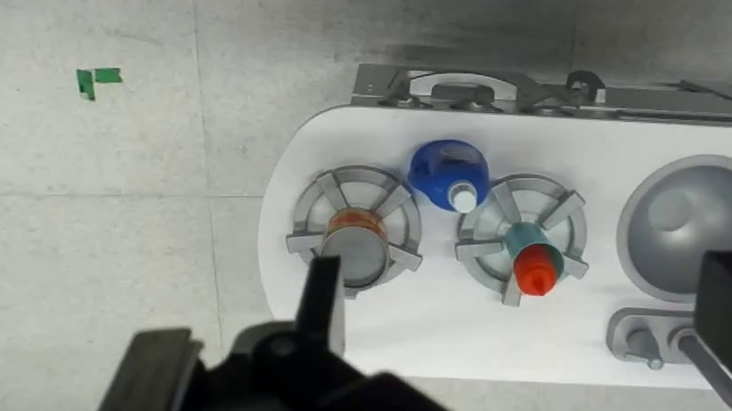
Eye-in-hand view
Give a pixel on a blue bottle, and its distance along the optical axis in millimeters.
x=448, y=168, 590 millimetres
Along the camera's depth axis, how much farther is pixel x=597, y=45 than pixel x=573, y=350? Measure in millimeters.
about 335 millimetres
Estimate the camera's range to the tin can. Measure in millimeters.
about 621 millimetres
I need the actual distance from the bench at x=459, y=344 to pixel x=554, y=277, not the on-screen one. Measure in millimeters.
about 190 millimetres
